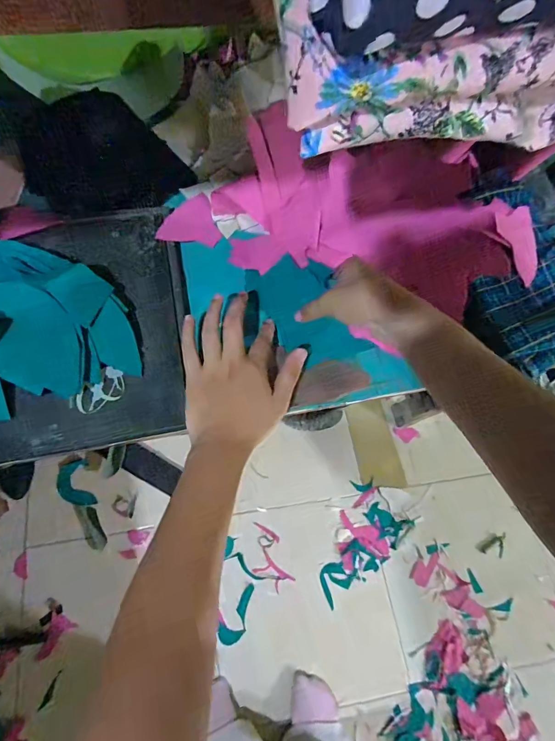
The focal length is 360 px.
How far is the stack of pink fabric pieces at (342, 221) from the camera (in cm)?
38.6
